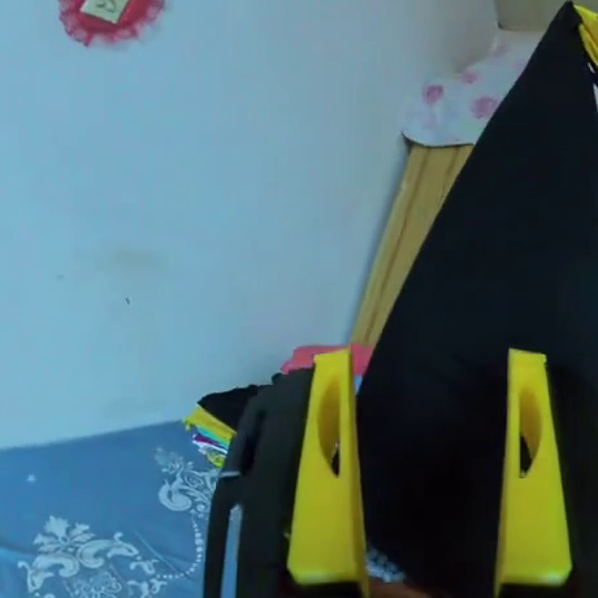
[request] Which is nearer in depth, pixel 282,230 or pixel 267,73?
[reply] pixel 267,73
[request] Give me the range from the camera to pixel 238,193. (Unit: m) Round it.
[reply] 1.2
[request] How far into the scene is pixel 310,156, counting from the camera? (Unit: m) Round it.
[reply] 1.3
